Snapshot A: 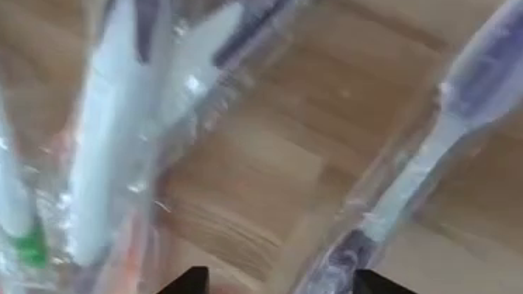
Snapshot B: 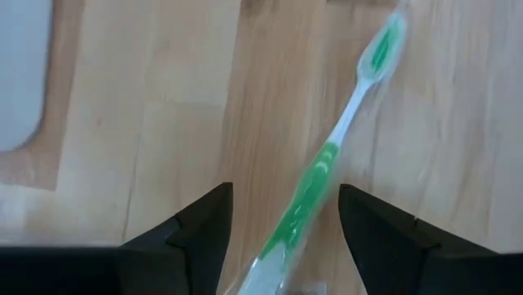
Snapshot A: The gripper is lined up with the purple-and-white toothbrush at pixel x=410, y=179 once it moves 30 millimetres to the right and 25 millimetres up.
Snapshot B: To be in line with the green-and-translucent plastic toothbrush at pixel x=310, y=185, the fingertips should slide 14 millimetres to the right.
